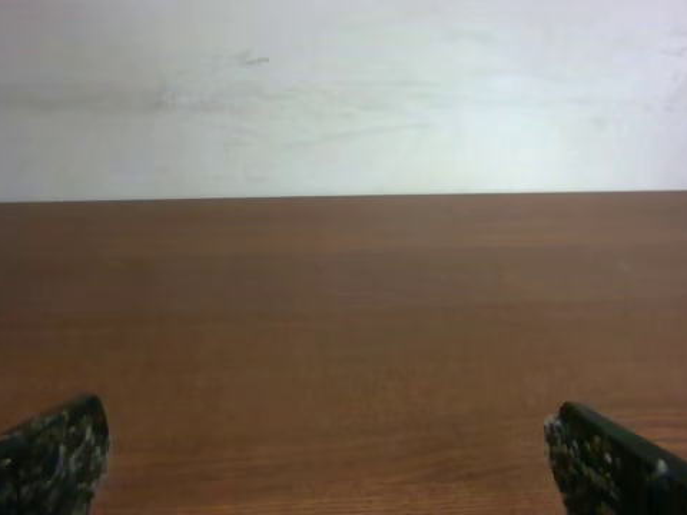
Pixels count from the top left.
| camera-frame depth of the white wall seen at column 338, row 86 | 56.2 cm |
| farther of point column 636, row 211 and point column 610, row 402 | Point column 636, row 211 |
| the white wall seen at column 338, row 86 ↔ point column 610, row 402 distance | 43.5 cm |
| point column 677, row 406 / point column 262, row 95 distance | 50.6 cm |
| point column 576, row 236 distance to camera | 53.9 cm |
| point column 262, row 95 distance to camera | 56.0 cm |
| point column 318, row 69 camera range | 55.0 cm |
